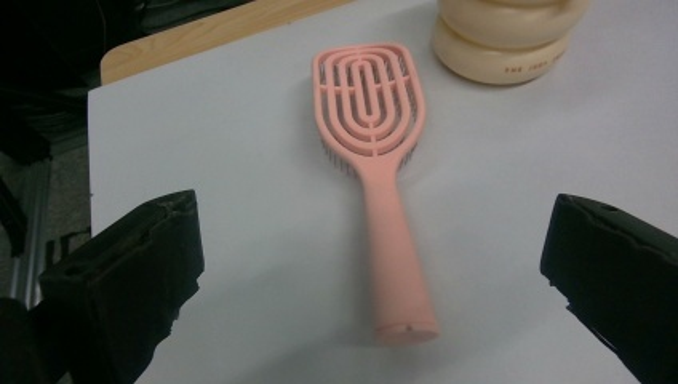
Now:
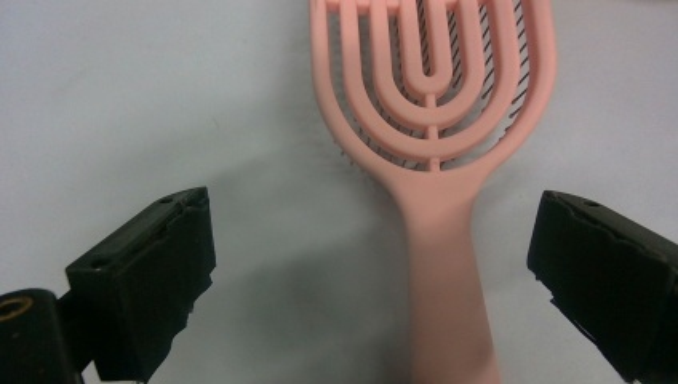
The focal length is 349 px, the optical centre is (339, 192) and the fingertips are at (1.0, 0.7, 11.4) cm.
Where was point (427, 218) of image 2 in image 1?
[372, 178]
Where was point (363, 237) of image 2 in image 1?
[343, 211]
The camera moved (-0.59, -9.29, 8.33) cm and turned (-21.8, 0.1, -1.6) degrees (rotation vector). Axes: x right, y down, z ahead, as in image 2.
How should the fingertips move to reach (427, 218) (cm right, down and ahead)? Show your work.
Match in image 1: (372, 178)
Lens distortion: small
Corrected for the turn = (372, 178) rotated by (21.8, -0.1, 1.6) degrees = (377, 37)
Shift in y = 37 - 218 = -181 px
Pixels from centre = 37 - 192 = -155 px
Depth = (focal length * move down - pixels from centre * move ahead) / shift = (349 * (-9.29) - (-155) * 8.33) / (-181) = (-3242.21 - (-1291.15)) / (-181) = -1951.06 / (-181) = 10.8 cm
Right of the camera = (x - centre x) * depth / focal length = (427 - 339) * 10.8 / 349 = 2.7 cm
Down from the camera = (y - centre y) * depth / focal length = (218 - 192) * 10.8 / 349 = 0.8 cm
From the fingertips = (right, down, depth) - fingertips = (2.7, 0.8, 10.8) - (1.0, 0.7, 11.4) = (1.7, 0.1, -0.6) cm
Is that point where the fingertips would close? yes
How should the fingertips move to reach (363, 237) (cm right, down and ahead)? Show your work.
Match in image 1: (343, 211)
Lens distortion: small
Corrected for the turn = (343, 211) rotated by (21.8, -0.1, 1.6) degrees = (344, 74)
Shift in y = 74 - 237 = -163 px
Pixels from centre = 74 - 192 = -118 px
Depth = (focal length * move down - pixels from centre * move ahead) / shift = (349 * (-9.29) - (-118) * 8.33) / (-163) = (-3242.21 - (-982.94)) / (-163) = -2259.27 / (-163) = 13.9 cm
Right of the camera = (x - centre x) * depth / focal length = (363 - 339) * 13.9 / 349 = 1.0 cm
Down from the camera = (y - centre y) * depth / focal length = (237 - 192) * 13.9 / 349 = 1.8 cm
From the fingertips = (right, down, depth) - fingertips = (1.0, 1.8, 13.9) - (1.0, 0.7, 11.4) = (0.0, 1.1, 2.5) cm
Is that point where the fingertips would close? no
